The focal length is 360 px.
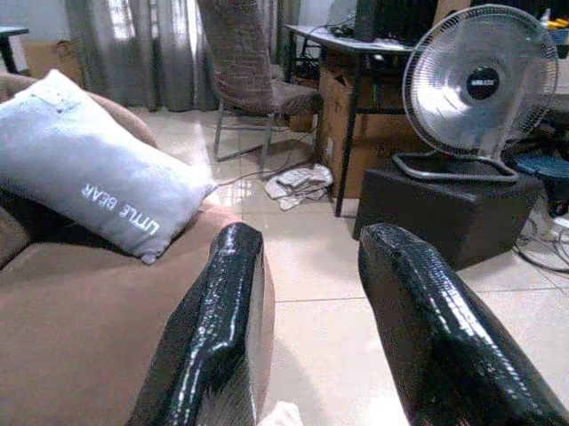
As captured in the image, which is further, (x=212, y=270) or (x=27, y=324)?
(x=27, y=324)

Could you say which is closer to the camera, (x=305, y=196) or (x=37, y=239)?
(x=37, y=239)

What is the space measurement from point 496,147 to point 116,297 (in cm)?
122.3

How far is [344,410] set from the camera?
0.838m

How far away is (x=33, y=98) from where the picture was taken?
0.665 m

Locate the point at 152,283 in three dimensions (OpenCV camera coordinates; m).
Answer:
(-0.220, 0.123, 0.603)

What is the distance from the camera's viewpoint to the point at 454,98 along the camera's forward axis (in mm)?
1180

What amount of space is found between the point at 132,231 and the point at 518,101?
3.930 feet

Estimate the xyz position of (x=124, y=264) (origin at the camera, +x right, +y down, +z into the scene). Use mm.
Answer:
(-285, 97, 645)

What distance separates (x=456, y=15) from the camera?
1141mm

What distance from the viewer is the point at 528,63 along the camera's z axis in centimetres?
112.5

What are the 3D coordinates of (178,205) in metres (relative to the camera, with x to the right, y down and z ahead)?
(-0.203, -0.007, 0.692)

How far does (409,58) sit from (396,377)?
4.384 feet

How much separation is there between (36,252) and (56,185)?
6.17 inches

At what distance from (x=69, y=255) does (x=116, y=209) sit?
0.457 ft

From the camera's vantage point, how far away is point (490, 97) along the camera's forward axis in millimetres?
1135

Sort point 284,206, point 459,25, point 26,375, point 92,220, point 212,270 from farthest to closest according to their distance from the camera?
point 284,206
point 459,25
point 92,220
point 26,375
point 212,270

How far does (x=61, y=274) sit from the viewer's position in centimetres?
62.7

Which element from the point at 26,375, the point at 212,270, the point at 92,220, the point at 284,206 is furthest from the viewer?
the point at 284,206

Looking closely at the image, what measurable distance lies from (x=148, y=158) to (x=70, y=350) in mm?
361

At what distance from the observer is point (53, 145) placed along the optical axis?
2.090 ft

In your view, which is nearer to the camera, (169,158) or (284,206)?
(169,158)

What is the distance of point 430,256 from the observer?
0.241 ft
